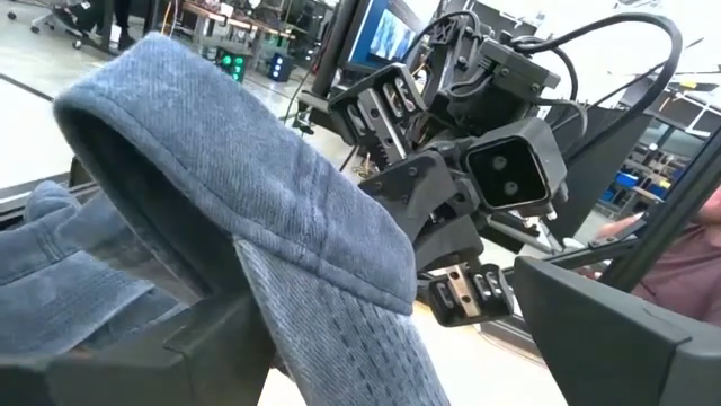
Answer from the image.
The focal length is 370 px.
Scanning the picture right to left like Arabic text, which would you reach first, the stitched brim located at (334, 333) or the blue denim cap located at (223, 191)? The stitched brim.
If the blue denim cap located at (223, 191) and the stitched brim located at (334, 333) swapped places, would the blue denim cap located at (223, 191) end up farther right in the picture? Yes.
